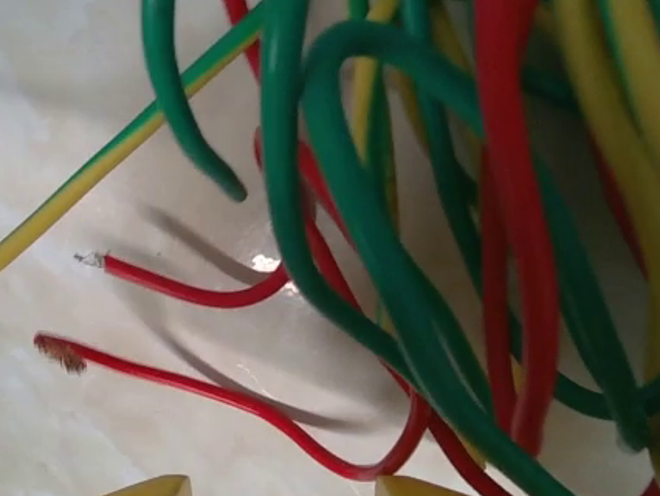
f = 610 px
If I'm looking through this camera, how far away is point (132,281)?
11.5 cm
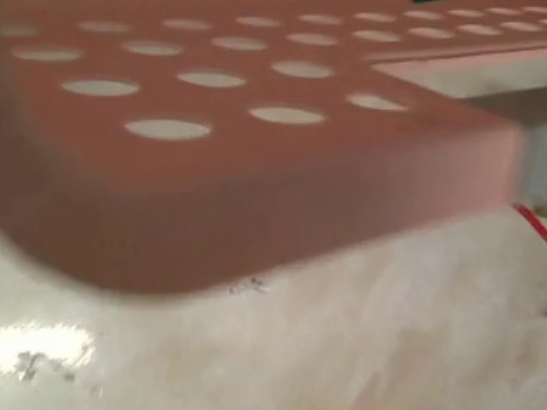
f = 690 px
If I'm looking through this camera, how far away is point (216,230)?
6.5 cm
